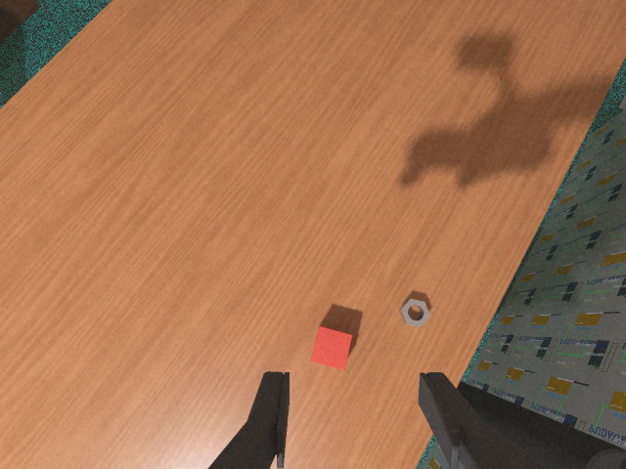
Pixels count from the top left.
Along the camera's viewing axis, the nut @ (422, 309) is 42 cm out.
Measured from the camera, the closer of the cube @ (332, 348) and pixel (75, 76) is the cube @ (332, 348).
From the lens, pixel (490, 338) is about 117 cm away.
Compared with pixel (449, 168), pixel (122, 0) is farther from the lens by 10 cm.
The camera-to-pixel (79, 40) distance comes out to 57 cm.
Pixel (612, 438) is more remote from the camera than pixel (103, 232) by 10 cm.
